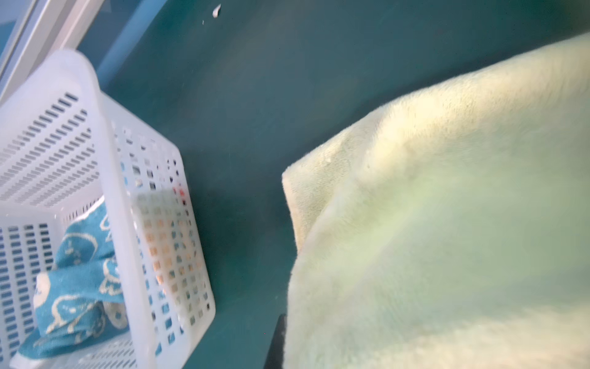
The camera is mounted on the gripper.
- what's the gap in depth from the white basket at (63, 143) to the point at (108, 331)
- ~6.6cm
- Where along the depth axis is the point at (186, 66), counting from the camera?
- ~24.1cm
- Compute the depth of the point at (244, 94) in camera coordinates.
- ~21.5cm
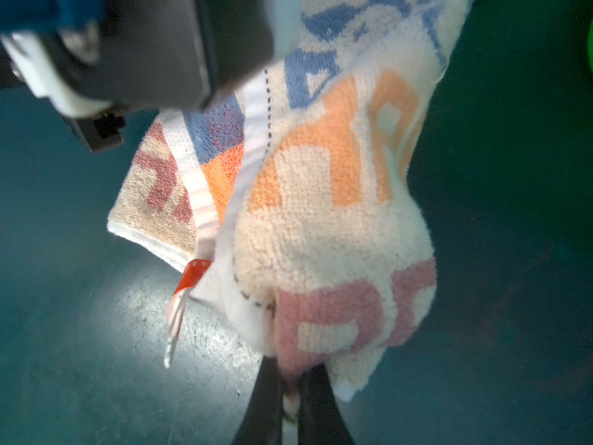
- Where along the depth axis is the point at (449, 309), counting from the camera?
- ~14.0cm
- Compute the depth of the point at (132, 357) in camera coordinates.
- ~15.0cm
